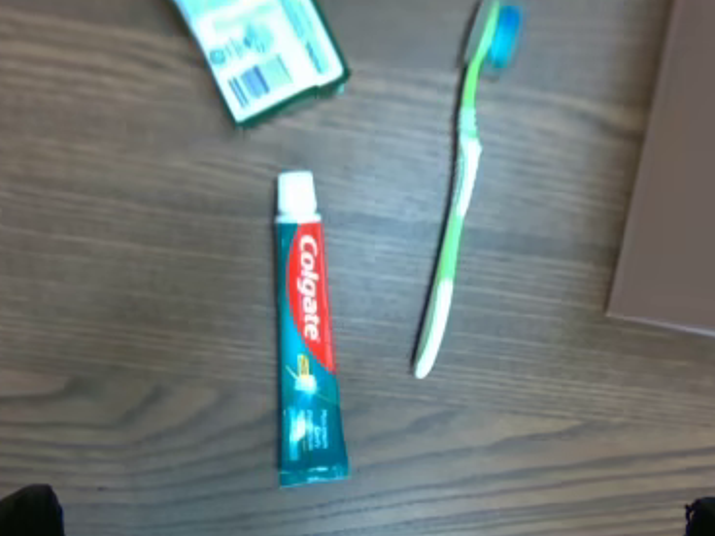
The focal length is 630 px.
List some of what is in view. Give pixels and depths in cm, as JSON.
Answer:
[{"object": "toothpaste tube", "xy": [304, 333], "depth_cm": 28.6}, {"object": "green packet", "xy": [245, 22], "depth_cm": 27.4}, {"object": "green toothbrush", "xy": [457, 189], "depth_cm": 30.7}]

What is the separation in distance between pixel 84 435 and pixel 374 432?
0.136m

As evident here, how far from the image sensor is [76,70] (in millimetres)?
292

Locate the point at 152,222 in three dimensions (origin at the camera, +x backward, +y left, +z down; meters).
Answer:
(-0.296, 0.095, -0.021)

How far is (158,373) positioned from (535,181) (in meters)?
0.206

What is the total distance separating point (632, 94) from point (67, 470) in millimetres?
332

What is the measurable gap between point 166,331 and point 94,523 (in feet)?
0.316

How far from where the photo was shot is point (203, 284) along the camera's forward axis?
11.75 inches

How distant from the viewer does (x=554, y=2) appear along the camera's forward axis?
317 mm

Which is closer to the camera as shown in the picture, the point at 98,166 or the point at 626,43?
the point at 98,166

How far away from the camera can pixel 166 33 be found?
0.296 meters

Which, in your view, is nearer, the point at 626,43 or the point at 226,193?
the point at 226,193

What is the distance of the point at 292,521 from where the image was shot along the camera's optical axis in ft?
0.995

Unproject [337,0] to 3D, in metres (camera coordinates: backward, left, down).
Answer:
(-0.305, 0.009, -0.127)

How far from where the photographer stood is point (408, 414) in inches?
12.19

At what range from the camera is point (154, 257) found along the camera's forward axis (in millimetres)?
296

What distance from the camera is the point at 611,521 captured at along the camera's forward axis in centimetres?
32.1
